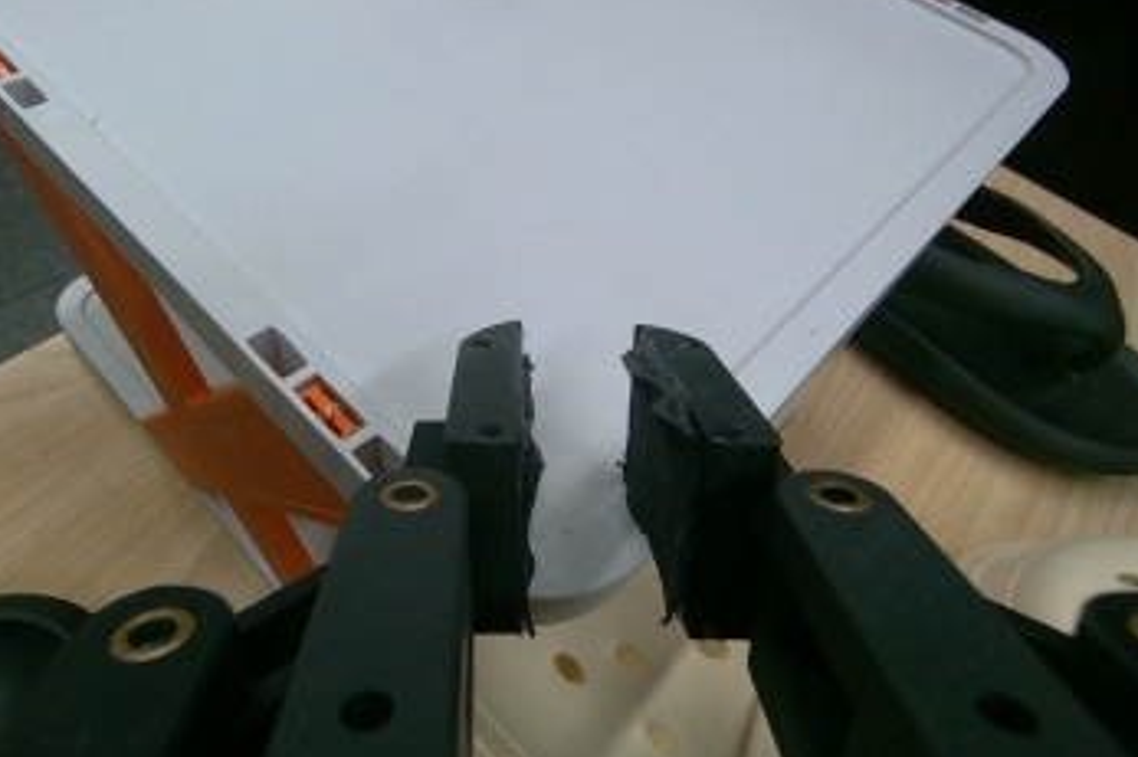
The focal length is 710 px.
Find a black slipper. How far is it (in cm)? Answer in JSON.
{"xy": [1001, 335], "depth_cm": 35.3}
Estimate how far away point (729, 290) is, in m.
0.136
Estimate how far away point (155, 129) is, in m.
0.142
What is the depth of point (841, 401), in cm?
34.9
